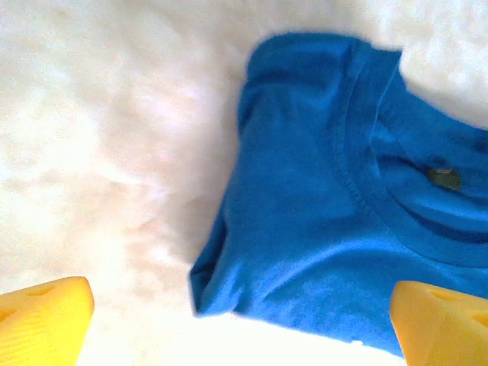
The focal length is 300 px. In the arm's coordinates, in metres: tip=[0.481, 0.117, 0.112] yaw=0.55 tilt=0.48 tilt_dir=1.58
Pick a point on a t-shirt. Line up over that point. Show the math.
T-shirt: pixel (335, 199)
Going straight down, the gripper lands at: (204, 239)
Gap right in the picture ≈ 0.065 m
Gap up in the picture ≈ 0.024 m
Picture right, in the arm's axes = (cos(yaw), sin(yaw)) = (cos(0.55), sin(0.55)) = (0.853, 0.523)
Picture up, in the arm's axes = (-sin(yaw), cos(yaw)) = (-0.523, 0.853)
Move = gap right * picture right + gap up * picture up = 0.065 * (0.853, 0.523) + 0.024 * (-0.523, 0.853) = (0.043, 0.054) m
Target = tip + move = (0.481, 0.117) + (0.043, 0.054) = (0.524, 0.171) m
Distance to move = sqrt(0.043^2 + 0.054^2) = 0.069 m
Lined up before the move (within 0.02 m)? 0.069 >= 0.02, so no
